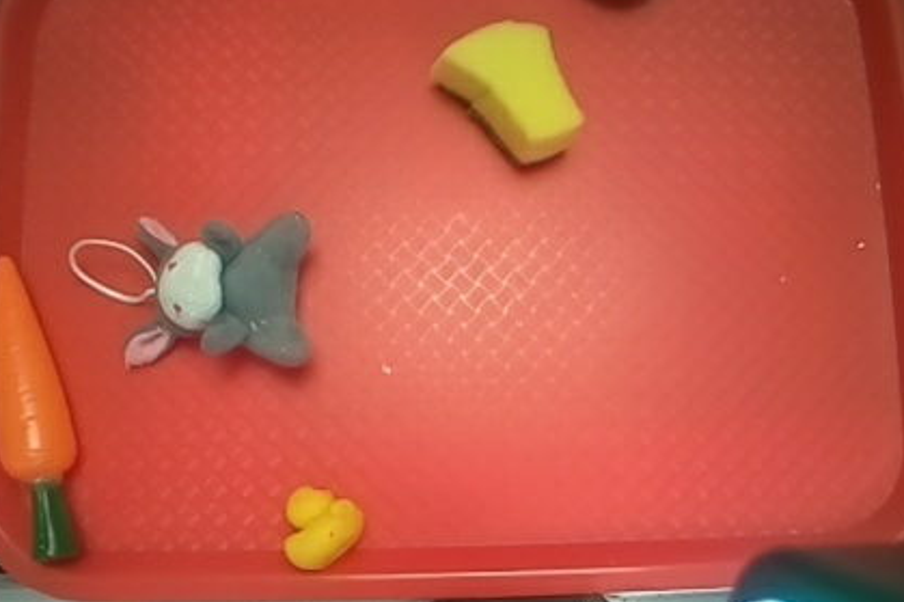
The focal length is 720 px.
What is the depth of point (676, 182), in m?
0.302
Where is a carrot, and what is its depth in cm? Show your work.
Location: (26, 395)
Edge pixels: (14, 264), (51, 562)
Size in pixels = √((51 − 14)² + (562 − 264)²) = 300 px
Real size ≈ 12.1 cm
Depth = focal length × real size ÷ size in pixels = 720 × 12.1 ÷ 300 = 29.0 cm
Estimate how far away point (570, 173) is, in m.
0.301
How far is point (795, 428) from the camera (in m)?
0.294
